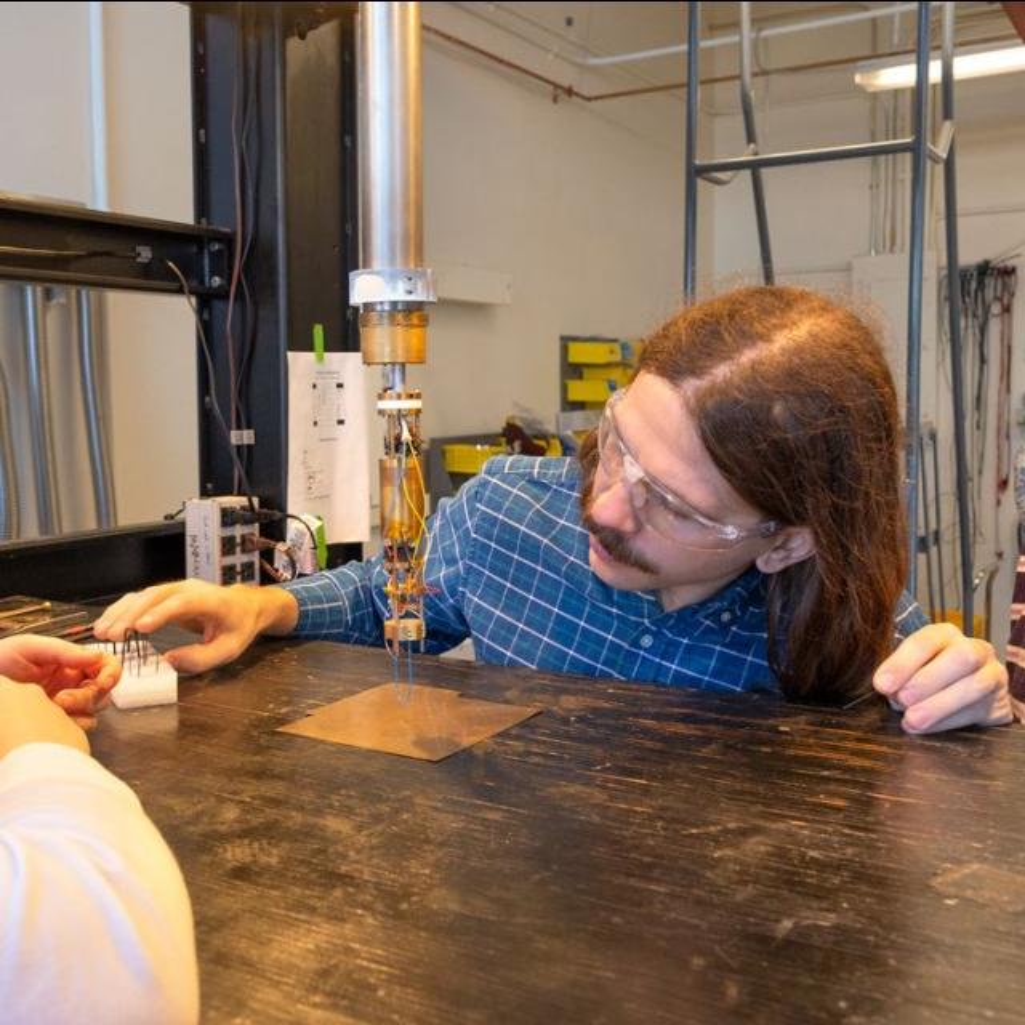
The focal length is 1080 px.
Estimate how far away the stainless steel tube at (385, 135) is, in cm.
62.4
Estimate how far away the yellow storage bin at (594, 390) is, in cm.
413.7
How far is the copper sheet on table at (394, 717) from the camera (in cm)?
89.0
